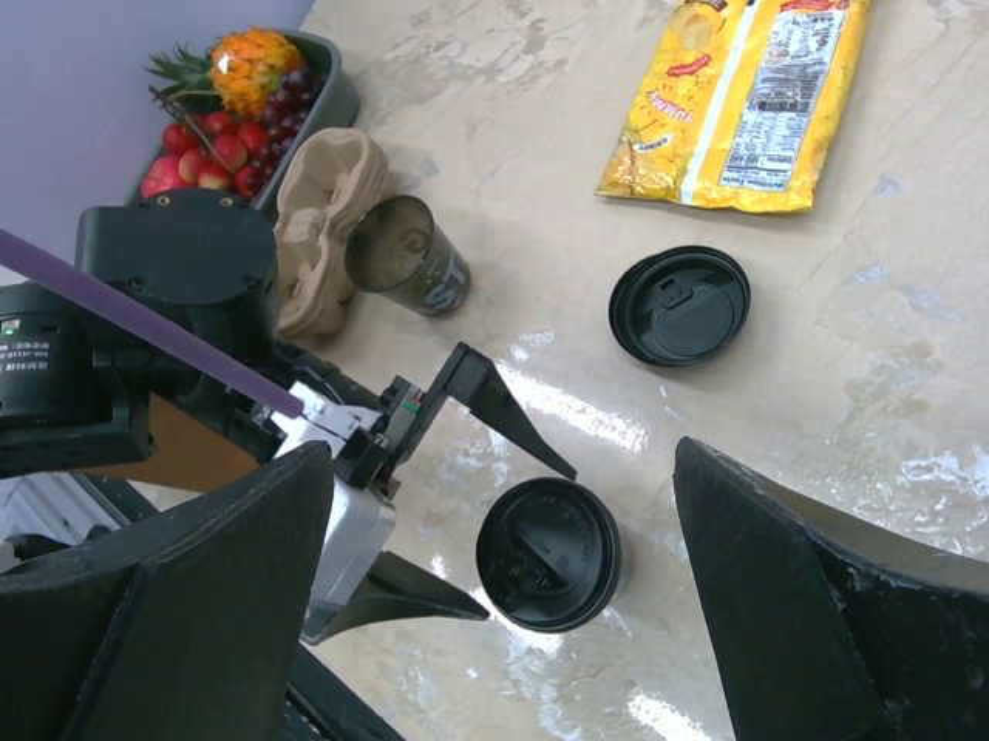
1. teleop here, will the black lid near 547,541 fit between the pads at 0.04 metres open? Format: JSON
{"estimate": false}
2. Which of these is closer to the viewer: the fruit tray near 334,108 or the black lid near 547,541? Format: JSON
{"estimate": "black lid"}
